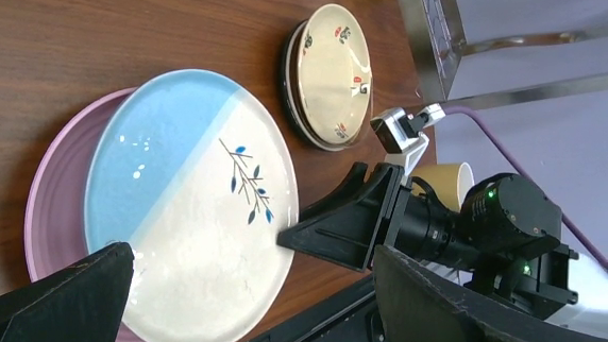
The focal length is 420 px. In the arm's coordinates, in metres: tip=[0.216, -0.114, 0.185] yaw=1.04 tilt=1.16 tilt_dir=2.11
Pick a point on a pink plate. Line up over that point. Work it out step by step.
Pink plate: pixel (53, 215)
Going straight down, the gripper lands at: (64, 236)
Error right in the picture ≈ -0.008 m
Error up in the picture ≈ 0.013 m
Picture right, in the arm's axes = (cos(yaw), sin(yaw)) = (cos(1.04), sin(1.04)) = (0.506, 0.862)
Picture up, in the arm's axes = (-sin(yaw), cos(yaw)) = (-0.862, 0.506)
Move = error right · picture right + error up · picture up = -0.008 · (0.506, 0.862) + 0.013 · (-0.862, 0.506) = (-0.015, 0.000) m
Goal = tip + move = (0.216, -0.114) + (-0.015, 0.000) = (0.201, -0.114) m
Length of the move = √((-0.015)² + 0.000²) = 0.015 m
Lined up already (within 0.02 m)? 0.015 < 0.02, so yes
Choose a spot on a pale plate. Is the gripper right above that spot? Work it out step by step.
Pale plate: pixel (193, 180)
Going straight down, the gripper lands at: (64, 236)
Error right in the picture ≈ 0.081 m
Error up in the picture ≈ 0.040 m
Picture right, in the arm's axes = (cos(yaw), sin(yaw)) = (cos(1.04), sin(1.04)) = (0.506, 0.862)
Picture up, in the arm's axes = (-sin(yaw), cos(yaw)) = (-0.862, 0.506)
Move = error right · picture right + error up · picture up = 0.081 · (0.506, 0.862) + 0.040 · (-0.862, 0.506) = (0.007, 0.090) m
Goal = tip + move = (0.216, -0.114) + (0.007, 0.090) = (0.223, -0.024) m
Length of the move = √(0.007² + 0.090²) = 0.090 m
Lined up (within 0.02 m)? 0.090 ≥ 0.02, so no
